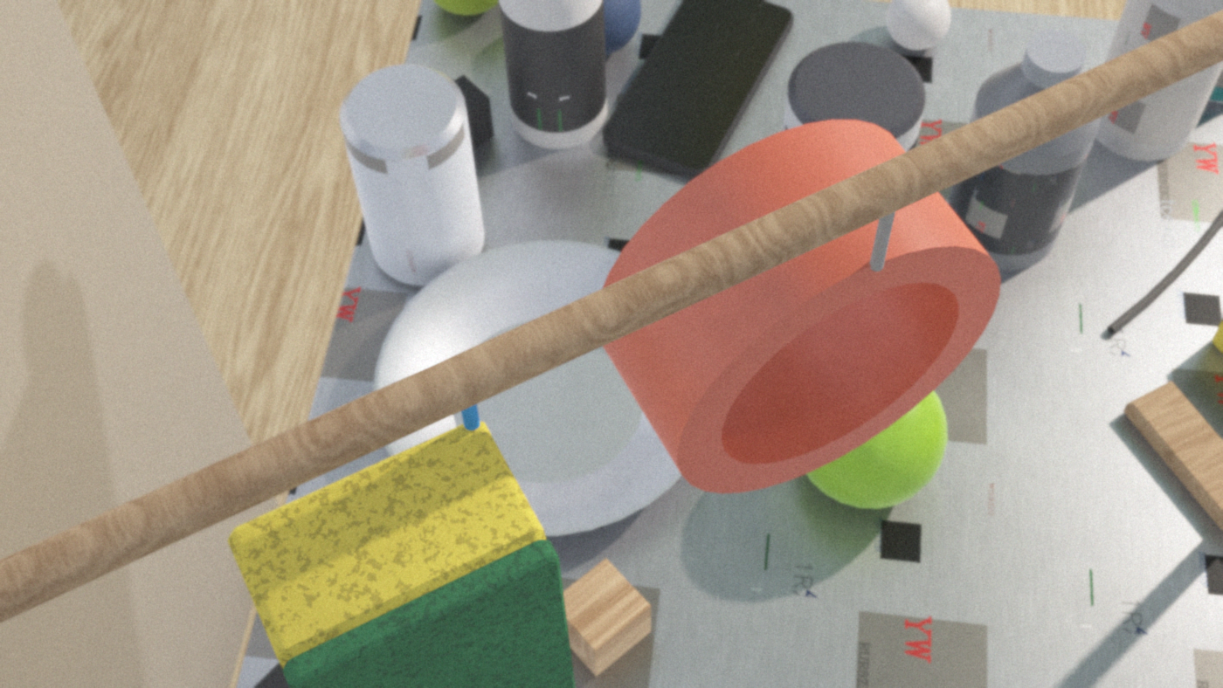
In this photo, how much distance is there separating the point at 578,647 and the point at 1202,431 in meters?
0.35

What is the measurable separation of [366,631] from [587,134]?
0.66 meters

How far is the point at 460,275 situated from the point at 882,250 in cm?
52.3

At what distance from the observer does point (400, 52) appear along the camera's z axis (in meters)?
2.21

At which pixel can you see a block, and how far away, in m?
(604, 616), 0.752 m

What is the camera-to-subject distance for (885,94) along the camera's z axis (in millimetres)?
829

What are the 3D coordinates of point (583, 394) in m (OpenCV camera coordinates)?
(-0.016, 0.028, 0.855)

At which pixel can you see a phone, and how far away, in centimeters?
(697, 83), 97.1 centimeters

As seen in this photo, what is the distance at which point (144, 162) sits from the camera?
211.5cm

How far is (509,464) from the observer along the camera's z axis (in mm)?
833

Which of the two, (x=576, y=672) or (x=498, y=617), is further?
(x=576, y=672)

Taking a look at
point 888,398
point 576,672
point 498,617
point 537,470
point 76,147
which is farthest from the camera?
point 76,147

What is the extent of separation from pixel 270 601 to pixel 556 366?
0.08m

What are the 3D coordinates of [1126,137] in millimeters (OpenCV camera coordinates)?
(308, -124, 930)

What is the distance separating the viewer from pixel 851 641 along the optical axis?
2.557ft

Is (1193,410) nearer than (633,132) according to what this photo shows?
Yes

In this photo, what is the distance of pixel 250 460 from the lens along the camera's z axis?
31.7 cm

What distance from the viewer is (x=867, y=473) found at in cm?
76.9

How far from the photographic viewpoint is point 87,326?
4.090 feet
